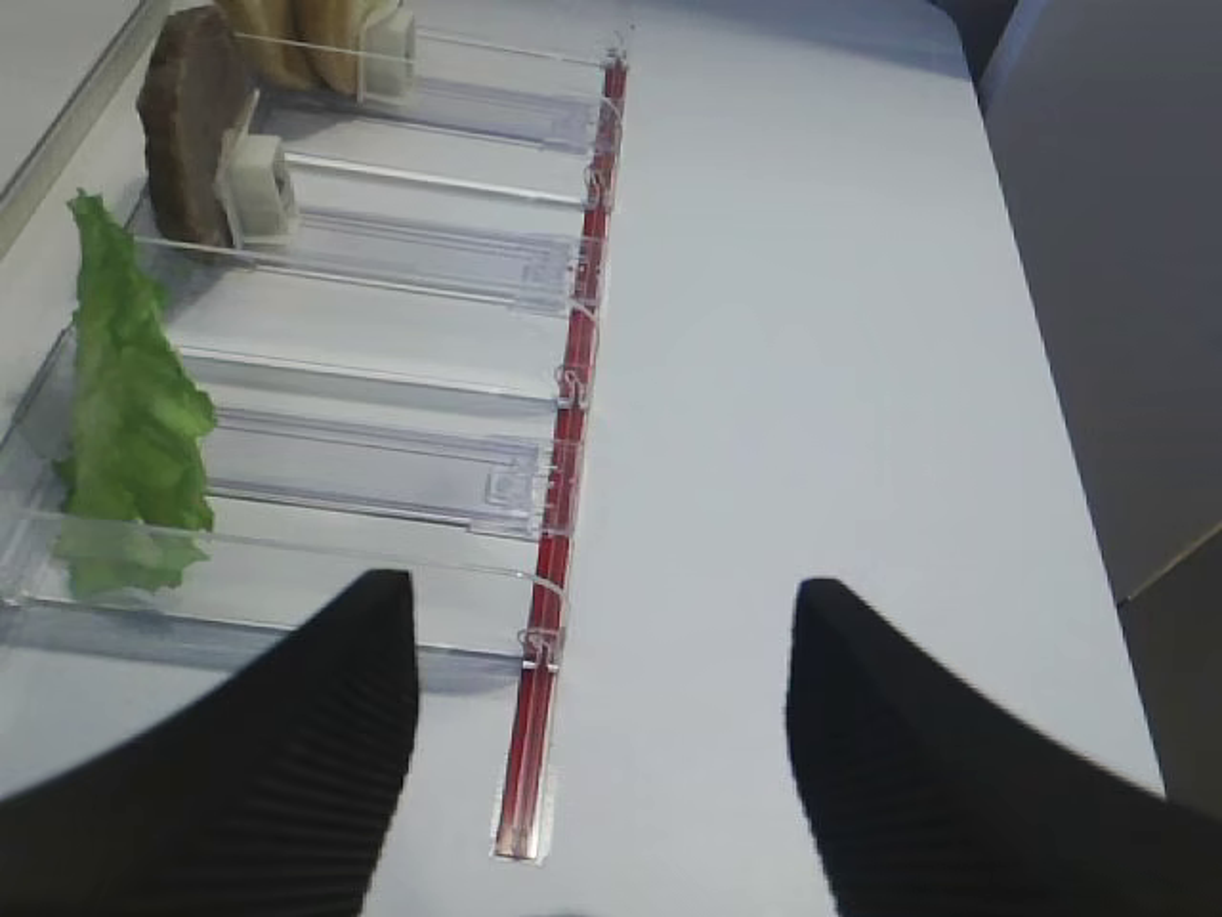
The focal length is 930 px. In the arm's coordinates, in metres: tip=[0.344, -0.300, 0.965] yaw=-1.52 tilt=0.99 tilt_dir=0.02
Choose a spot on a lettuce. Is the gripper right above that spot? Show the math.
Lettuce: pixel (125, 411)
Going straight down, the gripper lands at: (579, 873)
Offset right in the image ≈ -0.127 m
Offset up in the image ≈ 0.100 m
Image right, in the arm's axes = (cos(yaw), sin(yaw)) = (cos(-1.52), sin(-1.52)) = (0.051, -0.999)
Image up, in the arm's axes = (-sin(yaw), cos(yaw)) = (0.999, 0.051)
Move = offset right × image right + offset up × image up = -0.127 × (0.051, -0.999) + 0.100 × (0.999, 0.051) = (0.093, 0.132) m
Target = tip + move = (0.344, -0.300) + (0.093, 0.132) = (0.437, -0.168) m
Distance to move = √(0.093² + 0.132²) = 0.161 m
Lined up (within 0.02 m)? 0.161 ≥ 0.02, so no
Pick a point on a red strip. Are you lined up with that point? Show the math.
Red strip: pixel (571, 438)
Going straight down, the gripper lands at: (579, 873)
Offset right in the image ≈ -0.006 m
Offset up in the image ≈ 0.150 m
Image right, in the arm's axes = (cos(yaw), sin(yaw)) = (cos(-1.52), sin(-1.52)) = (0.051, -0.999)
Image up, in the arm's axes = (-sin(yaw), cos(yaw)) = (0.999, 0.051)
Move = offset right × image right + offset up × image up = -0.006 × (0.051, -0.999) + 0.150 × (0.999, 0.051) = (0.150, 0.014) m
Target = tip + move = (0.344, -0.300) + (0.150, 0.014) = (0.494, -0.286) m
Distance to move = √(0.150² + 0.014²) = 0.151 m
Lined up (within 0.02 m)? 0.151 ≥ 0.02, so no
